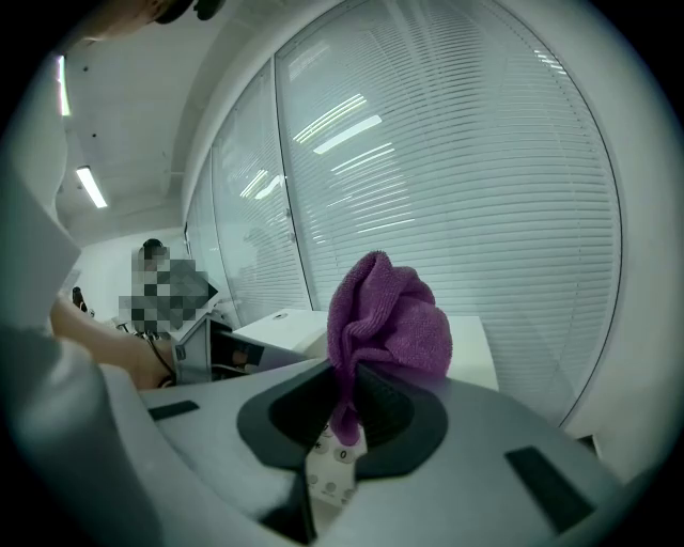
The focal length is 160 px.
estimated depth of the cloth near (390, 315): 10 centimetres
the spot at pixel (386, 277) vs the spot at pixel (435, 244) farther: the spot at pixel (435, 244)
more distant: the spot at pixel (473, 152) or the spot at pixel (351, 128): the spot at pixel (351, 128)
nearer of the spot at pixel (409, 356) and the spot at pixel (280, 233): the spot at pixel (409, 356)
